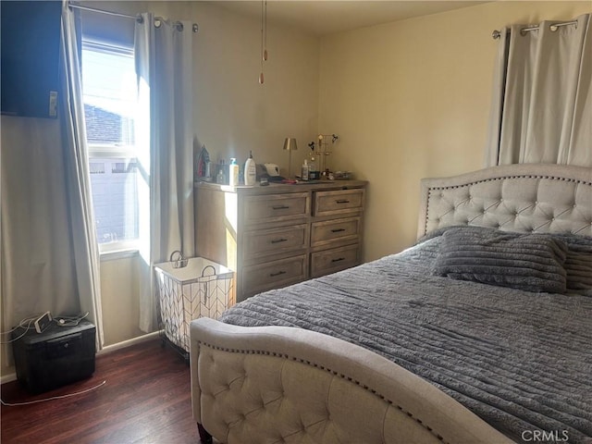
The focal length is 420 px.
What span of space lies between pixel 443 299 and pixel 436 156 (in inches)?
62.0

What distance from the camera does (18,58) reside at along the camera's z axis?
86.9 inches

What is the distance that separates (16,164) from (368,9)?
2500 mm

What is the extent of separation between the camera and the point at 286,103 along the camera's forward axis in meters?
3.65

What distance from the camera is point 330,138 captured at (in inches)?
152

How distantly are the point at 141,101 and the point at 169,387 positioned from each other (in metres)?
1.75

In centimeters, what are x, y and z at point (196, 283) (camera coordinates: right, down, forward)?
(-63, 39, 268)

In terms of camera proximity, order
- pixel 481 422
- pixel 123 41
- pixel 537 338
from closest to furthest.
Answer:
pixel 481 422
pixel 537 338
pixel 123 41

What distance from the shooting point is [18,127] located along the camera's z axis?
2.32 m

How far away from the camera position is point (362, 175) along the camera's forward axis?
367 cm

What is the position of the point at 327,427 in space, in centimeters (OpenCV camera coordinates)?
(10, 63, 129)

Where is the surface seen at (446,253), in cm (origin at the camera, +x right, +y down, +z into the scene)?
(84, 18, 237)

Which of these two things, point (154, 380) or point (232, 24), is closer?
point (154, 380)

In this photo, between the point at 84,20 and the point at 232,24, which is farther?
the point at 232,24

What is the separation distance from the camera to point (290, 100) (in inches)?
145

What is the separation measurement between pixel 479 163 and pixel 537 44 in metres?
0.80

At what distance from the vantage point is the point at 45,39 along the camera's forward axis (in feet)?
7.47

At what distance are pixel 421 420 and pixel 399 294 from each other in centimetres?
91

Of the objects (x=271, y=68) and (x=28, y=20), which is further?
(x=271, y=68)

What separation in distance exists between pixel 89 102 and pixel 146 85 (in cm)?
36

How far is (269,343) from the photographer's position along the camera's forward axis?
1.46 meters

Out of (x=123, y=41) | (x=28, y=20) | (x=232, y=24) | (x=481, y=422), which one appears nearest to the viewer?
(x=481, y=422)

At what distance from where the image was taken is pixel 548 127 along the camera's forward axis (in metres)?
2.62
